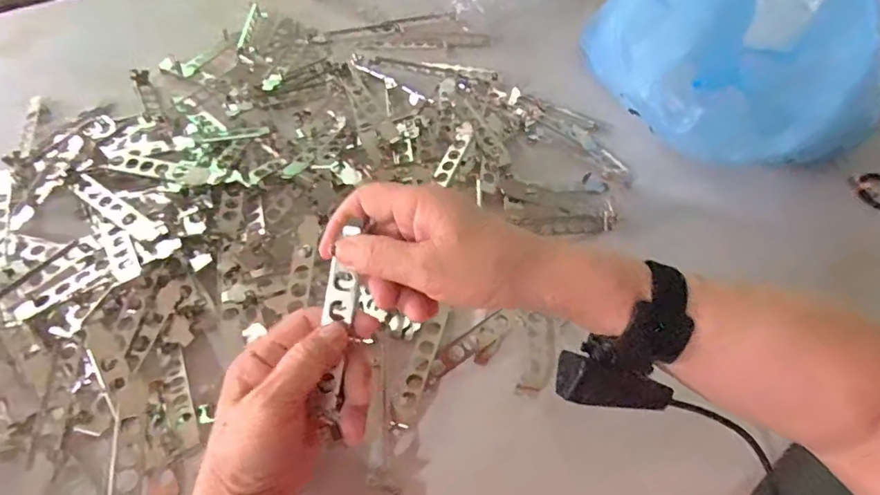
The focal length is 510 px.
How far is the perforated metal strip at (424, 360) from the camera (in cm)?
39.8
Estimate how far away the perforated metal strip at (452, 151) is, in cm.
51.4
